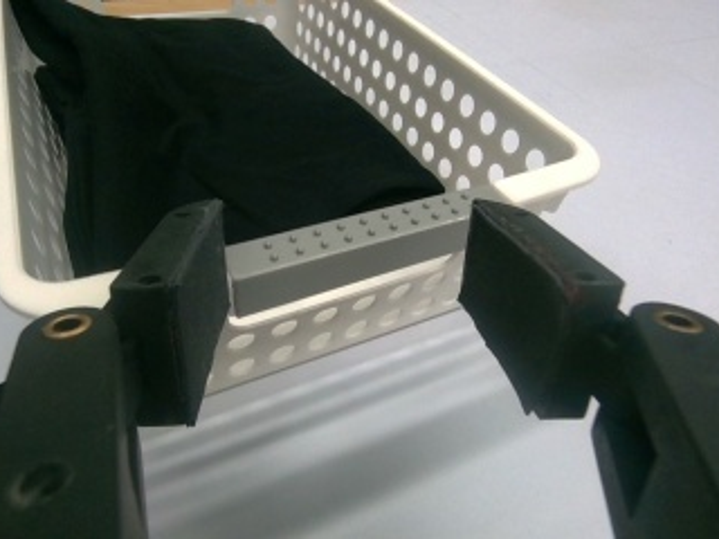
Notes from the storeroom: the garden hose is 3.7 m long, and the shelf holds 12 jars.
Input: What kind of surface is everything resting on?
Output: It is a smooth, pale grey surface with some soft shadows on it.
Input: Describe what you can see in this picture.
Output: A black two-jawed gripper is positioned around the grey handle of a cream plastic basket that has round holes in its sides and dark fabric inside.
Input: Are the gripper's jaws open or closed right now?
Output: They are open.
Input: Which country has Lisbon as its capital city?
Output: Lisbon is the capital of Portugal.
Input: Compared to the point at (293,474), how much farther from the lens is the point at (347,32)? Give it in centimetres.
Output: 12.0 centimeters
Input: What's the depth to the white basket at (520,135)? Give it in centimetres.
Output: 18.3 centimeters
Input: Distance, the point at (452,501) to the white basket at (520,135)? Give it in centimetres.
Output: 12.8 centimeters
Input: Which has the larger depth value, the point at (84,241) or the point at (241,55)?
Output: the point at (241,55)
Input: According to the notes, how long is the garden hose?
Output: The garden hose is 3.7 m long.
